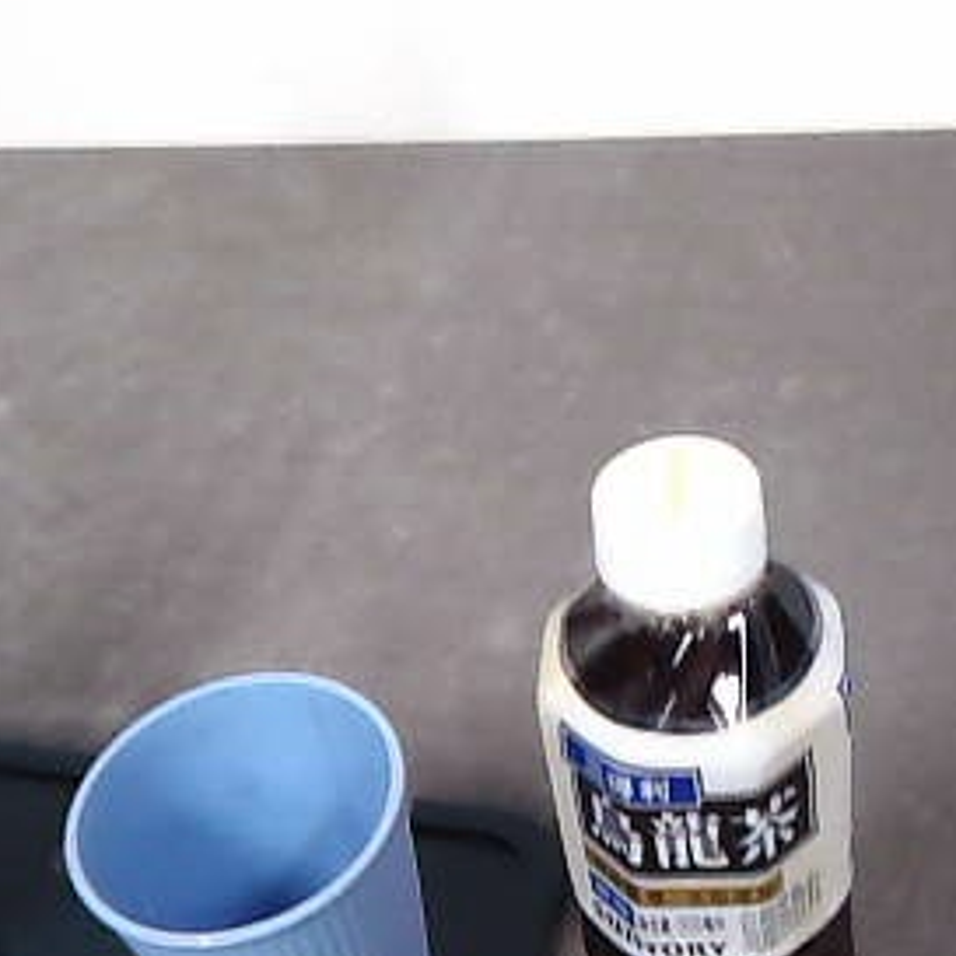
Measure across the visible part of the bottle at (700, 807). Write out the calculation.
Real size ≈ 5.7 cm
Edges: (557, 812), (848, 803)
Size in pixels = √((848 - 557)² + (812 - 803)²) = 291 px
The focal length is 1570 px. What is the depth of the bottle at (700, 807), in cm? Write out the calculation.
Depth = focal length · real size / size in pixels = 1570 · 5.7 / 291 = 30.8 cm
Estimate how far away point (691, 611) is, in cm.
28.0
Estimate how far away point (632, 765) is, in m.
0.289
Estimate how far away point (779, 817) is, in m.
0.298
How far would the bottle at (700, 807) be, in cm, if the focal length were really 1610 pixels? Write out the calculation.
Depth = focal length · real size / size in pixels = 1610 · 5.7 / 291 = 31.5 cm
